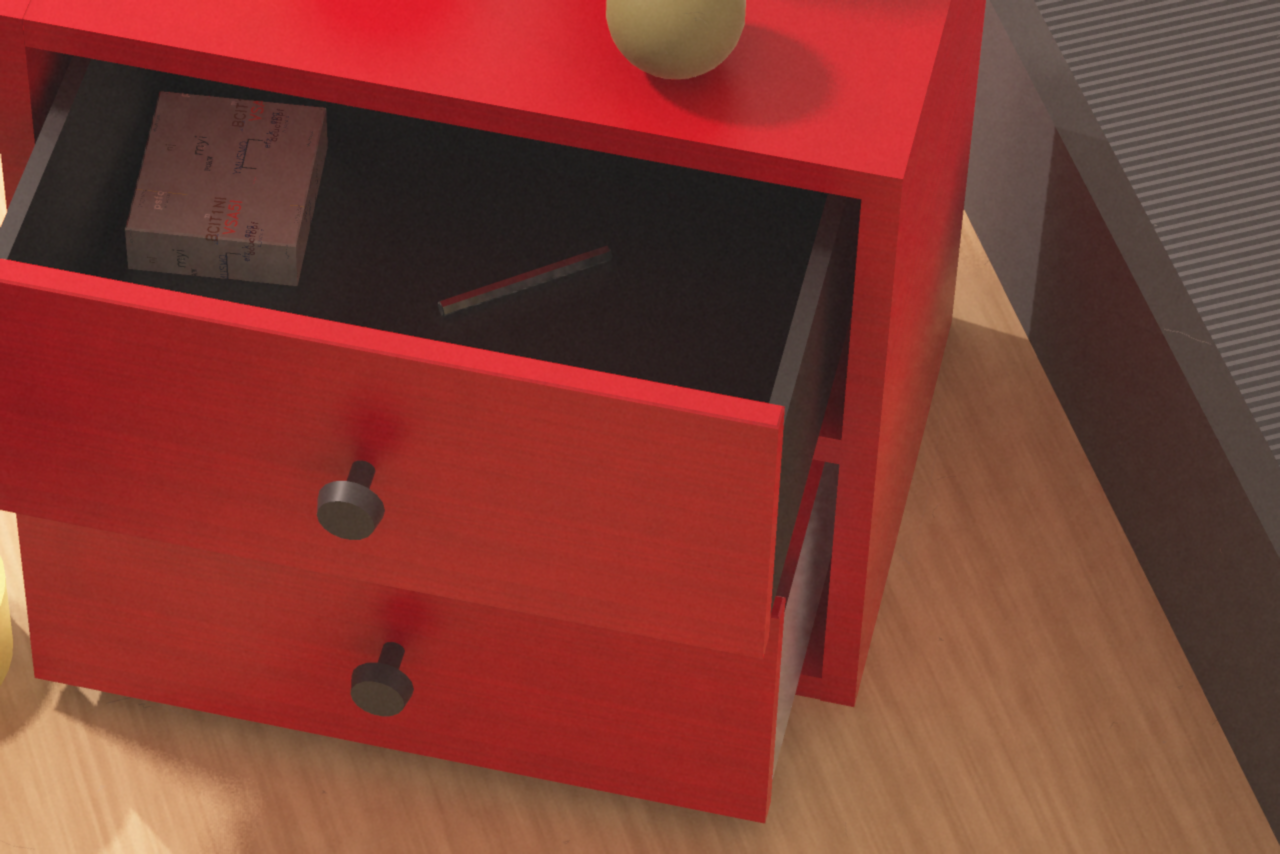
deeper object, the spot at (132, 438) vs the spot at (1010, 154):
The spot at (1010, 154)
the box at pixel (227, 188) camera depth:
7.2 feet
camera-to-spot at (503, 474) distance:
6.6 feet
sensor-to-spot at (437, 670) distance:
7.1 feet
the box at pixel (227, 188) ↔ the spot at (135, 563) distance:
0.6 feet
Distance (the spot at (357, 330), the spot at (1010, 154)):
1.7 feet
depth reading for the spot at (135, 563):
7.1 feet
3D distance between the spot at (552, 775) and the spot at (503, 474):
0.8 feet
